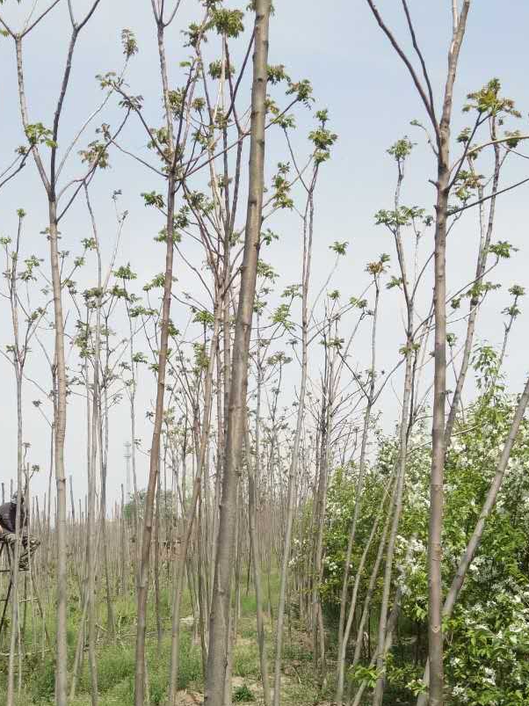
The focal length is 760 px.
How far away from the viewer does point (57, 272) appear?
5.00m

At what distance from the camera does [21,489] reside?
750 centimetres

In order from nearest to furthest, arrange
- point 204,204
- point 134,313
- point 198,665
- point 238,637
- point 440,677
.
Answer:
point 440,677 < point 204,204 < point 134,313 < point 198,665 < point 238,637

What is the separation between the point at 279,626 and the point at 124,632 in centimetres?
713

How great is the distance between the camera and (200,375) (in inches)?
273

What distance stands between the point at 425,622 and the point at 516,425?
4310 millimetres

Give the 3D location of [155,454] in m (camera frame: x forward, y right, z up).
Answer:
(3.96, -0.57, -0.54)

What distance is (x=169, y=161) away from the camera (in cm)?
467

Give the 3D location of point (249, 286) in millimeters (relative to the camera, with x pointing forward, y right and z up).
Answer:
(2348, -48, 202)

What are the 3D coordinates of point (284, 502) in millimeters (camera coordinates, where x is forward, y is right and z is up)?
(17008, 448, -3413)

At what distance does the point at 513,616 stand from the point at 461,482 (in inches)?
49.5

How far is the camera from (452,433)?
20.2ft

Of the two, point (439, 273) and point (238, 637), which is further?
point (238, 637)

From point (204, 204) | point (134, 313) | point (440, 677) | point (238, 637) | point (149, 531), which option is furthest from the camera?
point (238, 637)

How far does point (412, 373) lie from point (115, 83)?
9.63ft

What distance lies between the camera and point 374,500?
1026cm

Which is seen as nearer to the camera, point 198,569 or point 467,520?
point 467,520

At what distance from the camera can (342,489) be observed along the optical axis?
13352 mm

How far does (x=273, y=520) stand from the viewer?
16.7 m

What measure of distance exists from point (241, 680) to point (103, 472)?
3.49 meters

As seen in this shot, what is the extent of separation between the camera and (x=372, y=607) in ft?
32.9

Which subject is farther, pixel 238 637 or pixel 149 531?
pixel 238 637

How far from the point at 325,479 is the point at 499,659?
171 inches
